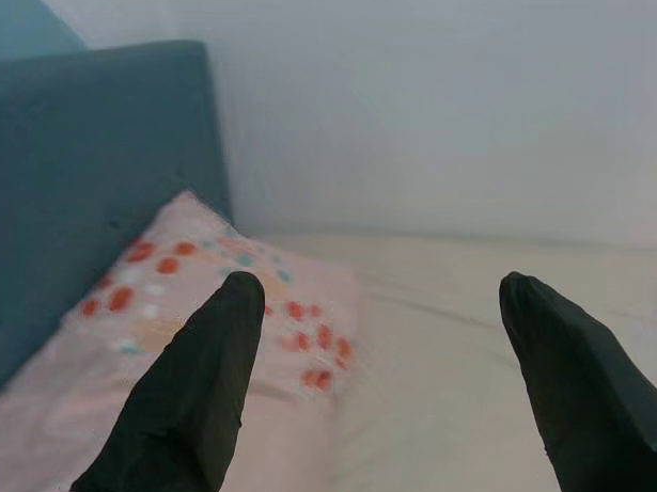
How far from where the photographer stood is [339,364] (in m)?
0.650

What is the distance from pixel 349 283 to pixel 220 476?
74.4 centimetres

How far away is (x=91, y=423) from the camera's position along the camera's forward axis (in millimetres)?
393

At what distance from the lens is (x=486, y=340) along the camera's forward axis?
2.425 ft

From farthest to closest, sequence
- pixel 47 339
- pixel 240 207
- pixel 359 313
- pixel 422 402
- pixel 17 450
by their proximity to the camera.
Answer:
pixel 240 207, pixel 359 313, pixel 422 402, pixel 47 339, pixel 17 450

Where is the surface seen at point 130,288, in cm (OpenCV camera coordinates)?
(-24.5, 5.3, 54.4)

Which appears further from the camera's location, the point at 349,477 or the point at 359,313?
the point at 359,313

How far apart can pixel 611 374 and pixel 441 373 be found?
0.654m

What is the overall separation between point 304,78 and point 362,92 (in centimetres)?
12.5

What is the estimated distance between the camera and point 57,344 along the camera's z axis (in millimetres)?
477

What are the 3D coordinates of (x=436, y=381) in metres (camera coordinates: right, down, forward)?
(0.167, 0.210, 0.668)

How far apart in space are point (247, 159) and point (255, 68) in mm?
201

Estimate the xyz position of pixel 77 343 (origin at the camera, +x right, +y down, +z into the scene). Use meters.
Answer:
(-0.273, 0.106, 0.475)

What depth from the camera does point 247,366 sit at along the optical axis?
9.1 cm

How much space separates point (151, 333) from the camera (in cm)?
49.5

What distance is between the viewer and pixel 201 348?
0.244 ft

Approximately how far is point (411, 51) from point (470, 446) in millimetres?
722

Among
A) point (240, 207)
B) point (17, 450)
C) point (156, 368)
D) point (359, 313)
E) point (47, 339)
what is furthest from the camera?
point (240, 207)

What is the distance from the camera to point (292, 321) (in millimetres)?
617

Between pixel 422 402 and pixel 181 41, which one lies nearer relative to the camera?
pixel 422 402

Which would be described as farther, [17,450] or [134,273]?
[134,273]

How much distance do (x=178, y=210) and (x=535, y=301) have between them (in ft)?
2.274

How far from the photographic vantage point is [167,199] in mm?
753
